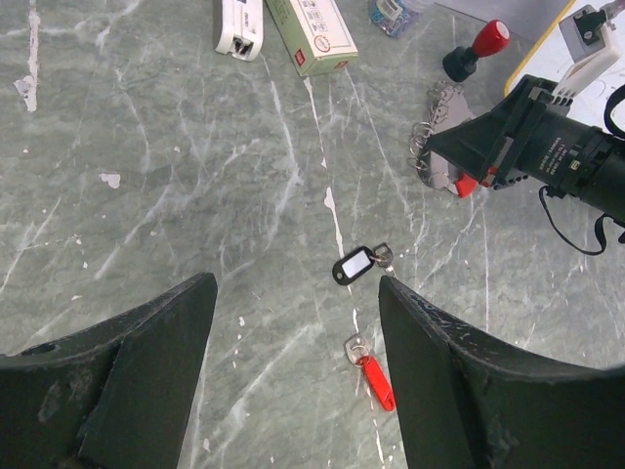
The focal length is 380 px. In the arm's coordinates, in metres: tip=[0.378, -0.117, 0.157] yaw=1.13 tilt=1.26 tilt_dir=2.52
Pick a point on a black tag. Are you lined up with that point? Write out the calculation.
Black tag: at (356, 263)
Going straight down, the gripper lands at: (213, 324)
Gap right in the image ≈ 0.121 m
Gap up in the image ≈ 0.062 m
Image right, in the arm's axes = (cos(yaw), sin(yaw)) = (cos(1.13), sin(1.13)) = (0.427, 0.904)
Image up, in the arm's axes = (-sin(yaw), cos(yaw)) = (-0.904, 0.427)
Move = gap right × image right + gap up × image up = 0.121 × (0.427, 0.904) + 0.062 × (-0.904, 0.427) = (-0.004, 0.136) m
Goal = tip + move = (0.378, -0.117) + (-0.004, 0.136) = (0.374, 0.019) m
Length of the move = √((-0.004)² + 0.136²) = 0.136 m
Lined up (within 0.02 m)? 0.136 ≥ 0.02, so no
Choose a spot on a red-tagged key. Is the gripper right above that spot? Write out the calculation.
Red-tagged key: at (372, 370)
Going straight down, the gripper lands at: (213, 324)
Gap right in the image ≈ 0.132 m
Gap up in the image ≈ -0.029 m
Image right, in the arm's axes = (cos(yaw), sin(yaw)) = (cos(1.13), sin(1.13)) = (0.427, 0.904)
Image up, in the arm's axes = (-sin(yaw), cos(yaw)) = (-0.904, 0.427)
Move = gap right × image right + gap up × image up = 0.132 × (0.427, 0.904) + (-0.029) × (-0.904, 0.427) = (0.083, 0.107) m
Goal = tip + move = (0.378, -0.117) + (0.083, 0.107) = (0.461, -0.010) m
Length of the move = √(0.083² + 0.107²) = 0.135 m
Lined up (within 0.02 m)? 0.135 ≥ 0.02, so no
